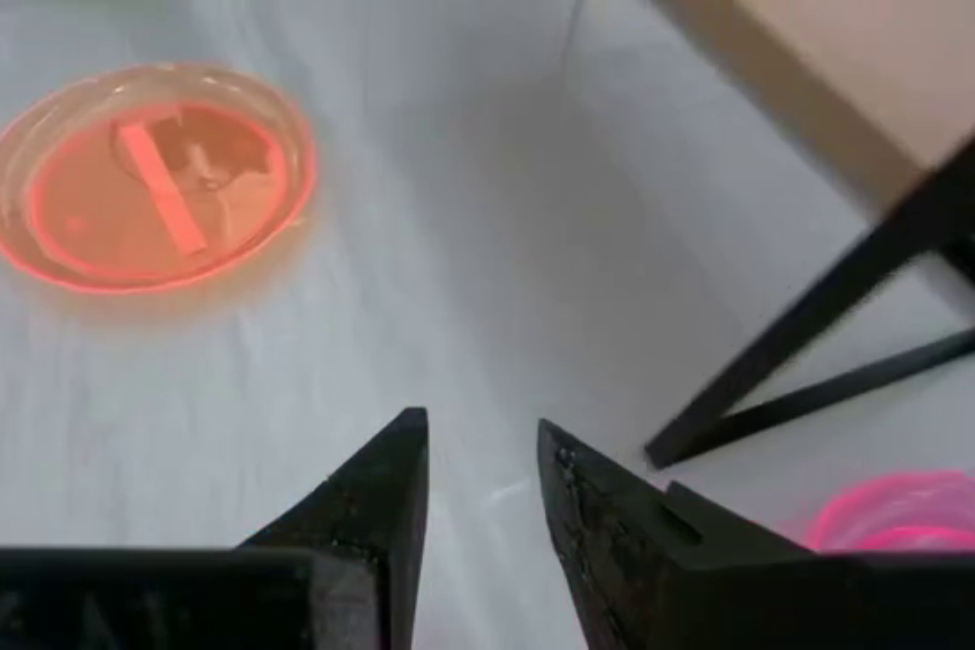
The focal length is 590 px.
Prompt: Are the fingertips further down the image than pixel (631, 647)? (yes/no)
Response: no

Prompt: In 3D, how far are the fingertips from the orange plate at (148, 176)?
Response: about 9.7 inches

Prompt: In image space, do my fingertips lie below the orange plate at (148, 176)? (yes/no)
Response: yes

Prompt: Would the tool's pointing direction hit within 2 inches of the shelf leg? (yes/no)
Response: no

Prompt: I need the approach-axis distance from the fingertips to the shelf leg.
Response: about 1.7 inches

